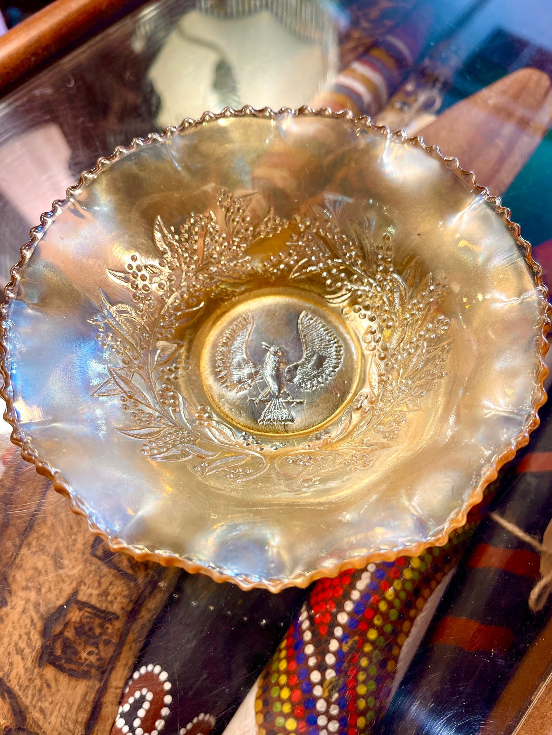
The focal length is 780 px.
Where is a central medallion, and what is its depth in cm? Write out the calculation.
Position in the image: (280, 362)
Edges: (200, 359), (359, 365)
Size in the image = √((359 − 200)² + (365 − 359)²) = 159 px
Real size ≈ 6.9 cm
Depth = focal length × real size / size in the image = 780 × 6.9 / 159 = 33.8 cm
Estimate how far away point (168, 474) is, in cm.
28.9
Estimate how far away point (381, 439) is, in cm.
30.1
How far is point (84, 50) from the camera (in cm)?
38.5
